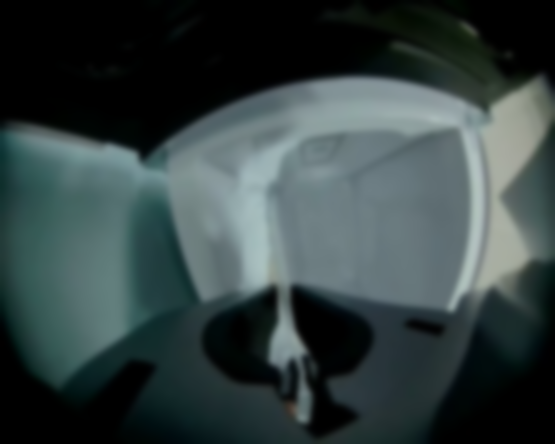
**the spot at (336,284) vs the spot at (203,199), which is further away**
spot at (336,284)

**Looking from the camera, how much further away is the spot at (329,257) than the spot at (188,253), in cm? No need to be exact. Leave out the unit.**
24

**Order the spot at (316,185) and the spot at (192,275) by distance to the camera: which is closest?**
spot at (192,275)

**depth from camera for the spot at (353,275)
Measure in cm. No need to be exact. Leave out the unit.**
30

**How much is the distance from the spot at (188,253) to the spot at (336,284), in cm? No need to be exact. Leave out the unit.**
35

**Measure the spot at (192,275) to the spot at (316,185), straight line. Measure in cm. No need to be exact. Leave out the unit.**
29

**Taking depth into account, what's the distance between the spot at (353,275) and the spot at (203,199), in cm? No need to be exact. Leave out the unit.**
37

